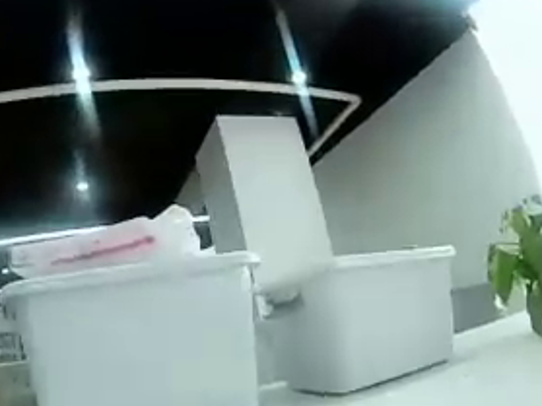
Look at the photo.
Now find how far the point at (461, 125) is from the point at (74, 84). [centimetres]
272 cm
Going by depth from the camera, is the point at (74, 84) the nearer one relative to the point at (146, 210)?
Yep
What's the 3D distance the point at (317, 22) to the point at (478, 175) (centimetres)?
153 cm
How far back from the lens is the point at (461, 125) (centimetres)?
283 cm
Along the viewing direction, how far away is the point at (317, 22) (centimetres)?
282 cm
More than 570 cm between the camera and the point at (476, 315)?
Nope
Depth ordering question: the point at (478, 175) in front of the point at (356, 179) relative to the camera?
Yep
